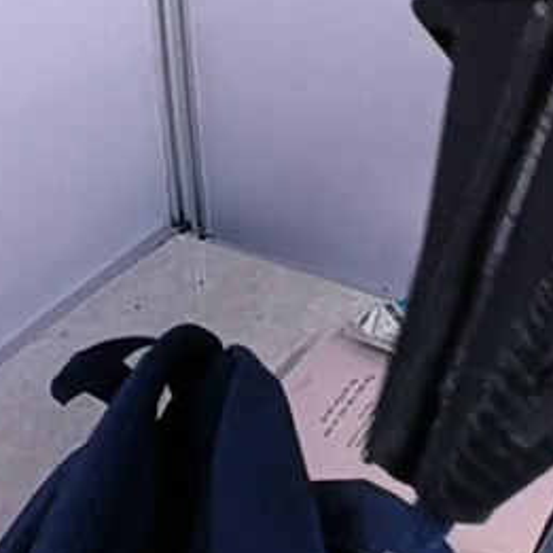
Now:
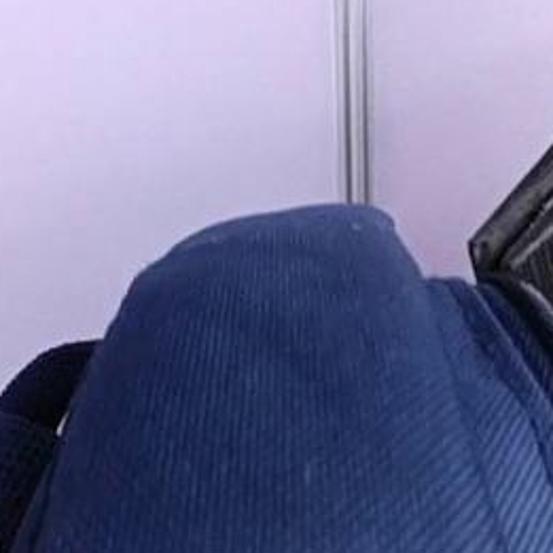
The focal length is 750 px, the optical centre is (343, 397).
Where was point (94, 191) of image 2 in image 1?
out of view
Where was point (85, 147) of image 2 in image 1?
out of view
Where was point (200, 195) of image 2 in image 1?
out of view
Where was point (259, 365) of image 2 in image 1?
moved
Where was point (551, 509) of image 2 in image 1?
moved
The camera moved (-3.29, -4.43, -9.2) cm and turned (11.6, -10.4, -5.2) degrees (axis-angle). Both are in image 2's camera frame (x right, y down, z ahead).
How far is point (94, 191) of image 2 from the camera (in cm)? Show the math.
Match in image 1: out of view, so can't triangulate
Depth by eye ≈ 60.4 cm
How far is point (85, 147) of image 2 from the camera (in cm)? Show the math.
Match in image 1: out of view, so can't triangulate
Depth by eye ≈ 58.1 cm
